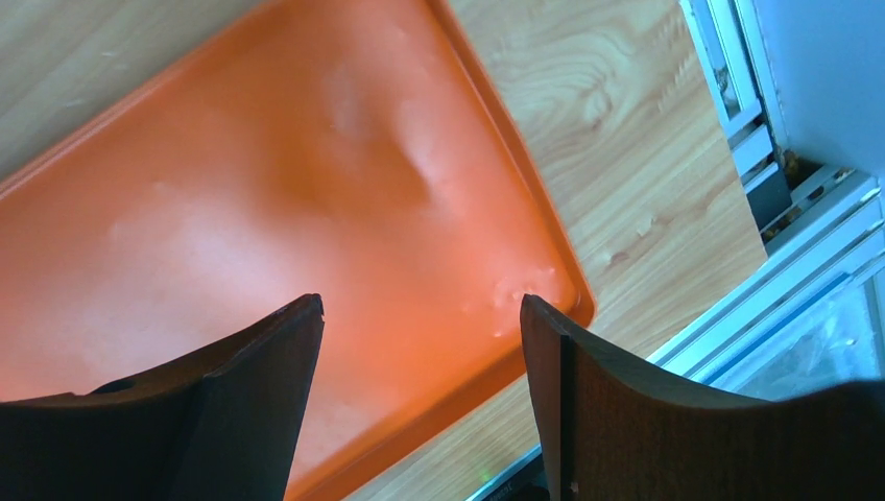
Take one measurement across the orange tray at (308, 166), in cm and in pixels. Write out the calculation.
Physical size ~ 20.0 cm
Edges: (115, 378), (506, 112)
Size in pixels = sqrt((506 - 115)**2 + (378 - 112)**2) = 473 px
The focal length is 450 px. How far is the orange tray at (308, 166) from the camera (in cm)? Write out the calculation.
Distance from the camera = focal length * physical size / size in pixels = 450 * 20.0 / 473 = 19.0 cm
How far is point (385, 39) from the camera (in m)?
0.164
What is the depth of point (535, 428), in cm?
28.8
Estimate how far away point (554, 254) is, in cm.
22.9
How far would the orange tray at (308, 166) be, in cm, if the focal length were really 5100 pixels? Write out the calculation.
Distance from the camera = focal length * physical size / size in pixels = 5100 * 20.0 / 473 = 215.6 cm
